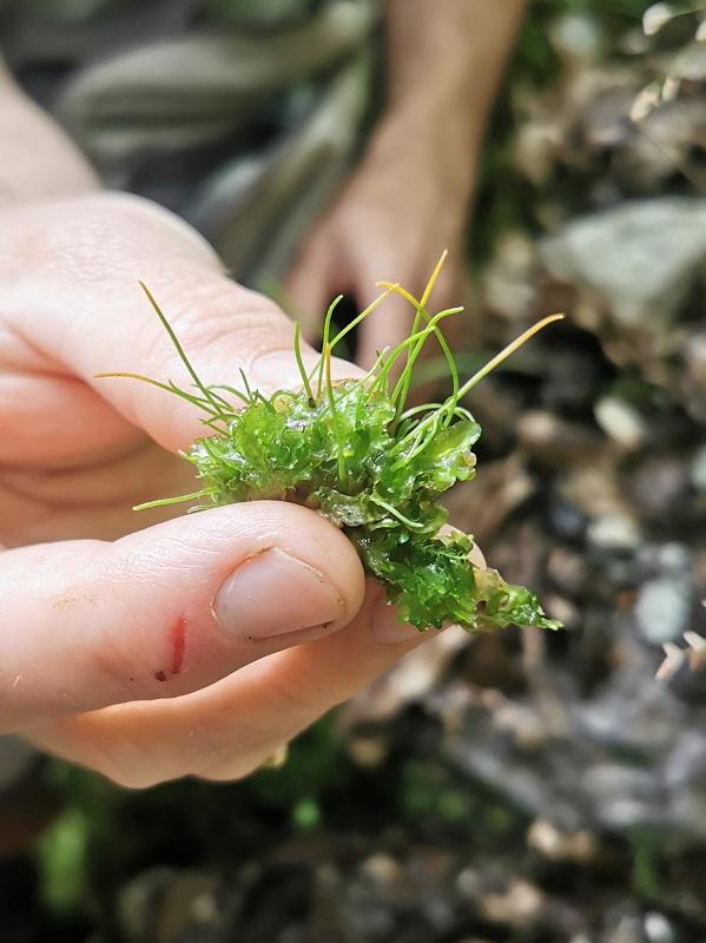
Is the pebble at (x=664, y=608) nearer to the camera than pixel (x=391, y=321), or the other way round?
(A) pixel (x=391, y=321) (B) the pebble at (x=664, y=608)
B
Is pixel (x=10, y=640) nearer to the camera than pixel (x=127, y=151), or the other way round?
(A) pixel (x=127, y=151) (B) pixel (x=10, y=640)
B
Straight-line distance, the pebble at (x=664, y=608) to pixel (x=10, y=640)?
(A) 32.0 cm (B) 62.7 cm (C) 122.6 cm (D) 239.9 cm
A
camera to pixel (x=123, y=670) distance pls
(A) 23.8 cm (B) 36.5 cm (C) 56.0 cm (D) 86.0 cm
C
